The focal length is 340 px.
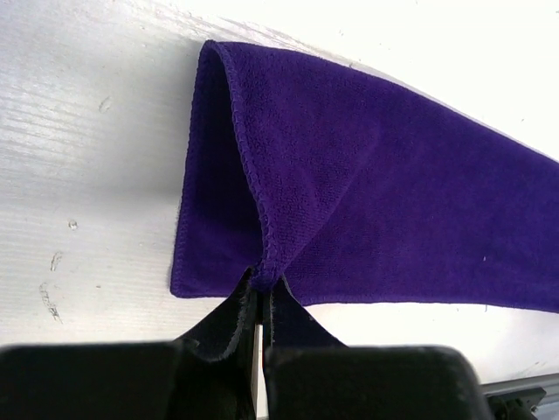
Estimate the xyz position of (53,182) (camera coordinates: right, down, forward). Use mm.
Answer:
(-106, -14, 155)

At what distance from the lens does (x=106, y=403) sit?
30mm

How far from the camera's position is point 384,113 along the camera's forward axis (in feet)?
0.643

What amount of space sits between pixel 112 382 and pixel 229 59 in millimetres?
137

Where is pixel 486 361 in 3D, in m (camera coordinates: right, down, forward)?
(0.264, 0.195, 0.441)

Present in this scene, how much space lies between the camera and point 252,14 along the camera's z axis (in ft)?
0.508

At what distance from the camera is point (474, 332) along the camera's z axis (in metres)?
0.387

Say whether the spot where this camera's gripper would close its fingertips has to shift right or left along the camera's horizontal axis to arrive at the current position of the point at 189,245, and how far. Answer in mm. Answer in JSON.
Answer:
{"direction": "left", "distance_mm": 45}

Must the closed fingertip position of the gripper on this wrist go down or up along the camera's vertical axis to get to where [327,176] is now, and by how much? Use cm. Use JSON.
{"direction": "up", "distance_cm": 4.4}

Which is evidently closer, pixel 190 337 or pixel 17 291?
pixel 190 337

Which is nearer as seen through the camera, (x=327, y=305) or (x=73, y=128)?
(x=73, y=128)

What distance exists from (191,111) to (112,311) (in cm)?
12.5

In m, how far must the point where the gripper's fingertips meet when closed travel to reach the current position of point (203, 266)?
0.064

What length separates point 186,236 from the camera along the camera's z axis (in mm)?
187

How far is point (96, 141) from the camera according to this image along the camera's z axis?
0.505 feet

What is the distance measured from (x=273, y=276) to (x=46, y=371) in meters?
0.094

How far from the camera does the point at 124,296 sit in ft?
0.641

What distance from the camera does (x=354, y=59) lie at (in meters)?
0.183

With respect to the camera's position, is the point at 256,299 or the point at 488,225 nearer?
the point at 256,299

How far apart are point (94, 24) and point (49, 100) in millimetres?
37

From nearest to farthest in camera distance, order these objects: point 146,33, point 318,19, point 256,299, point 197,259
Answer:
point 256,299 < point 146,33 < point 318,19 < point 197,259

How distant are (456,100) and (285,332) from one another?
0.686 feet

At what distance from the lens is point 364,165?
20.4 centimetres

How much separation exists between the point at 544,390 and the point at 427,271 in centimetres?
50.0

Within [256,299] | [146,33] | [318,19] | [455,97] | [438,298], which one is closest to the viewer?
[256,299]

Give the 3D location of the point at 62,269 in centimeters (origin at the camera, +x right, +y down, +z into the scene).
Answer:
(-11.5, 2.9, 17.4)

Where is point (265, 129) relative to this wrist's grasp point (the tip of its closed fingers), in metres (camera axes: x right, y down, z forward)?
(-0.001, -0.062, 0.005)
